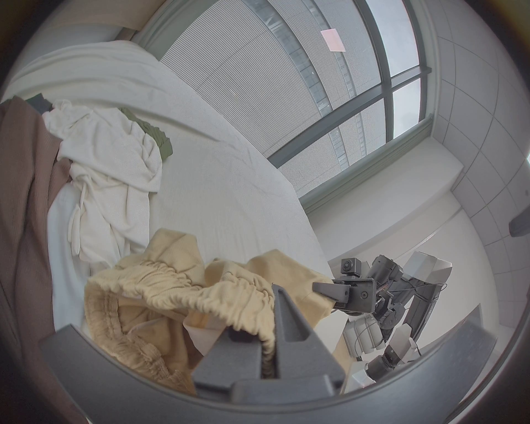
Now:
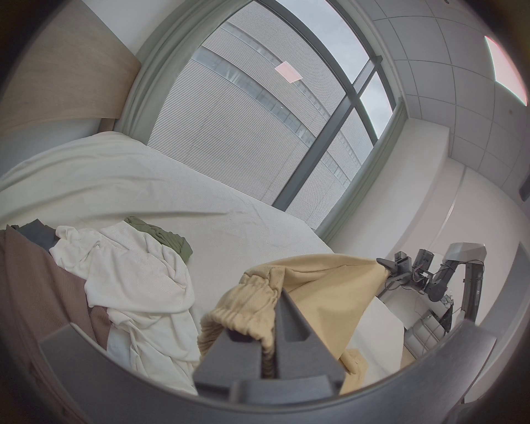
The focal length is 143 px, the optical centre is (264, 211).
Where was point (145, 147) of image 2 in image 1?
[157, 62]
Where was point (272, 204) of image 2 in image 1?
[267, 158]
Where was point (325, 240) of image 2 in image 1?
[305, 210]
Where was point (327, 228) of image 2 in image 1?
[311, 199]
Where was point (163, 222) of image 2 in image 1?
[154, 122]
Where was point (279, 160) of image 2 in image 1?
[289, 116]
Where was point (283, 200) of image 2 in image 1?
[279, 157]
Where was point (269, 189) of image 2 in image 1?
[269, 142]
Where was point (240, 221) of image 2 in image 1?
[229, 153]
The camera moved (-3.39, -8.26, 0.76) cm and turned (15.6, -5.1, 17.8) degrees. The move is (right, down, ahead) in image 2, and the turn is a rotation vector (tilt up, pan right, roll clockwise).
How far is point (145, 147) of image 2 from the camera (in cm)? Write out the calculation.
Same point in image 1: (157, 62)
Lens distortion: too large to triangulate
Estimated depth ~ 68.5 cm
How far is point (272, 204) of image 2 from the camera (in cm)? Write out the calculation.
Same point in image 1: (267, 158)
Lens distortion: small
Without the rotation = (267, 158) rotated by (-15.6, 5.1, -17.8) degrees = (269, 198)
Disparity in y = 198 - 204 = -6 px, too small to triangulate
Estimated depth ~ 159.5 cm
